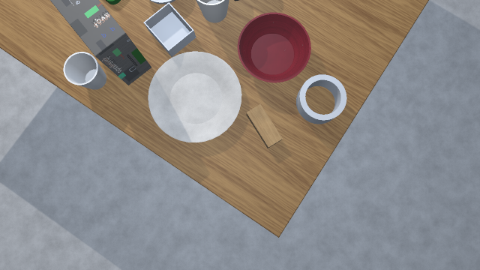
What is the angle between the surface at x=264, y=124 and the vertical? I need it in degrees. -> 90
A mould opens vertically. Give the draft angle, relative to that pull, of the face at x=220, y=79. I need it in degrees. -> 69
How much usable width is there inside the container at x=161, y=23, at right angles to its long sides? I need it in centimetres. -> 6.8
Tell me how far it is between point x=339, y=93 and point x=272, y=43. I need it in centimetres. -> 19.2
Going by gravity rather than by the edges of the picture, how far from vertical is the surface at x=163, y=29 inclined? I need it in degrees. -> 90
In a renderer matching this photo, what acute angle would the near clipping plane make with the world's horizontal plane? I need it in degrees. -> 8
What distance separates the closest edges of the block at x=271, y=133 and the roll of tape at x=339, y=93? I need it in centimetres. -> 6.8
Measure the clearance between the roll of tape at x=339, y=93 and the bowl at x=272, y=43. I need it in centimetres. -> 2.2
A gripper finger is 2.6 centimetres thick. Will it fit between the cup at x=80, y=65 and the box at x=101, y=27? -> nope
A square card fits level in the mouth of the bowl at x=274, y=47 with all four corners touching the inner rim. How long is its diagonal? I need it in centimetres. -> 15.2
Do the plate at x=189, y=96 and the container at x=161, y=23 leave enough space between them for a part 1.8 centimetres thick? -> nope
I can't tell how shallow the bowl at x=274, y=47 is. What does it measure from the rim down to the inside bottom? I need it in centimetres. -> 4.1
